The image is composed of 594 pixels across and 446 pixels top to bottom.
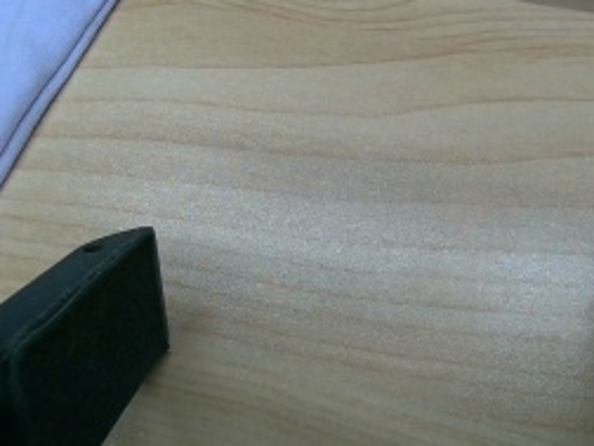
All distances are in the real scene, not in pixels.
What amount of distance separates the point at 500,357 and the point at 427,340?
0.014 m

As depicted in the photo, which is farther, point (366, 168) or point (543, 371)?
point (366, 168)

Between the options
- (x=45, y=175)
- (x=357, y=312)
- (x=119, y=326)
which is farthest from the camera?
(x=45, y=175)

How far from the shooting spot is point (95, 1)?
0.476ft

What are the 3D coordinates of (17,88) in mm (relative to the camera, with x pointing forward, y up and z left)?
(133, 33, 67)

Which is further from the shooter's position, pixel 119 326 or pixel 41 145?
pixel 41 145

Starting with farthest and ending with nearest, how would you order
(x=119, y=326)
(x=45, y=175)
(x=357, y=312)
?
1. (x=45, y=175)
2. (x=357, y=312)
3. (x=119, y=326)

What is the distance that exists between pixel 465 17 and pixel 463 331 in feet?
0.275

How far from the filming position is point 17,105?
13.1 cm

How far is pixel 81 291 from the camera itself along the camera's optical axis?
0.066 meters

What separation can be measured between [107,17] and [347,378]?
0.372 feet

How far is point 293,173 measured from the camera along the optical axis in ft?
0.374

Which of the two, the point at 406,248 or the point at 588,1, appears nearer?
the point at 406,248

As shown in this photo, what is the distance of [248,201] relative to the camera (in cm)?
11.2

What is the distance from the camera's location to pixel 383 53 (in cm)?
12.7

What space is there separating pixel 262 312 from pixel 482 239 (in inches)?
1.83

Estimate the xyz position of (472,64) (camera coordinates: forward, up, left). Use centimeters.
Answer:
(12.2, 3.9, -4.4)

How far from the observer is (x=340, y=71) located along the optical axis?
0.411 ft

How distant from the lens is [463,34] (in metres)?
0.127

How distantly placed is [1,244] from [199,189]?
0.041m

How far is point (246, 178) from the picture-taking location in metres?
0.115

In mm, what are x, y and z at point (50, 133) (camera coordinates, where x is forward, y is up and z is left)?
(126, 21, 56)
